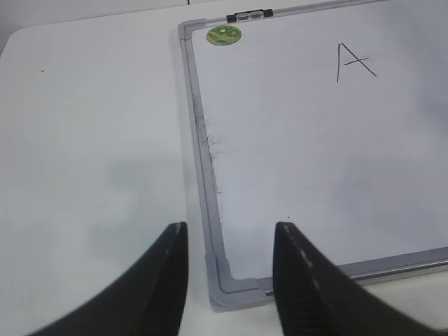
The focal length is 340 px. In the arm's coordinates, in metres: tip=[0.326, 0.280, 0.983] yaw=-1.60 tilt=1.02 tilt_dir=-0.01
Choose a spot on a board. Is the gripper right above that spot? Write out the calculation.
Board: pixel (204, 140)
Spot straight below the gripper: below the picture
Error right in the picture ≈ -0.036 m
Error up in the picture ≈ 0.225 m
Picture right, in the arm's axes = (cos(yaw), sin(yaw)) = (cos(-1.60), sin(-1.60)) = (-0.029, -1.000)
Picture up, in the arm's axes = (-sin(yaw), cos(yaw)) = (1.000, -0.029)
Move = error right × picture right + error up × picture up = -0.036 × (-0.029, -1.000) + 0.225 × (1.000, -0.029) = (0.226, 0.029) m
Target = tip + move = (0.326, 0.280) + (0.226, 0.029) = (0.552, 0.309) m
Length of the move = √(0.226² + 0.029²) = 0.228 m
Lined up (within 0.02 m)? 0.228 ≥ 0.02, so no
